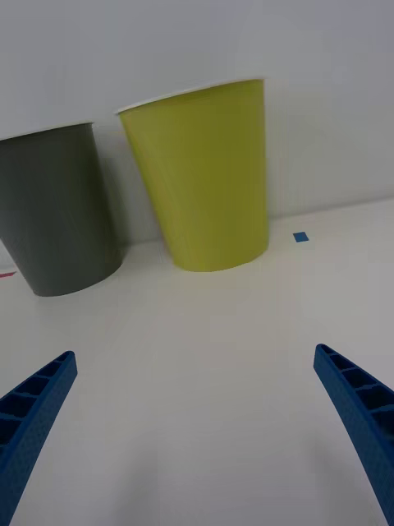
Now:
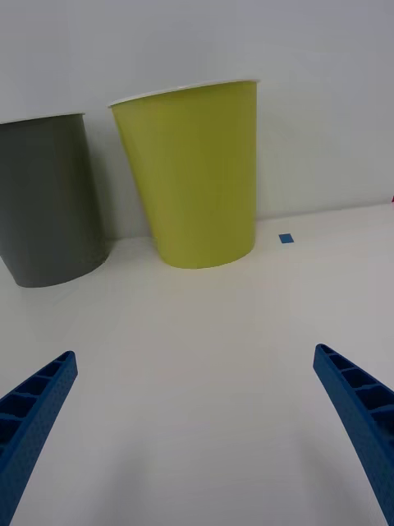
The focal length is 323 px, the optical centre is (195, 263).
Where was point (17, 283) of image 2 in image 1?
[34, 293]
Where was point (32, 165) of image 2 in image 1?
[44, 176]
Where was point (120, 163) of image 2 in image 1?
[130, 169]
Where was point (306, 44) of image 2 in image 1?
[313, 38]
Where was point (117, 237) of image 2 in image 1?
[131, 243]
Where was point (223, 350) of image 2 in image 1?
[240, 354]
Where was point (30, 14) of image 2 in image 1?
[38, 29]
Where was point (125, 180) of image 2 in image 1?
[136, 185]
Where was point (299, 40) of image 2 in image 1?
[305, 35]
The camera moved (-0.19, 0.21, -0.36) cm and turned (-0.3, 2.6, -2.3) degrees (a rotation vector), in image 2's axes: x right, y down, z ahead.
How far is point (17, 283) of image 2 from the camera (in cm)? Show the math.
Same point in image 1: (34, 293)
Lens distortion: small
Corrected for the turn = (34, 293) rotated by (0.3, -2.6, 2.3) degrees = (14, 285)
Shift in x = 14 - 17 = -3 px, too small to triangulate
Depth ≈ 51.3 cm
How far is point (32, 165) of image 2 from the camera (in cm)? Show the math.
Same point in image 1: (44, 176)
Lens distortion: small
Corrected for the turn = (44, 176) rotated by (0.3, -2.6, 2.3) degrees = (29, 166)
Shift in x = 29 - 32 = -3 px, too small to triangulate
Depth ≈ 41.4 cm
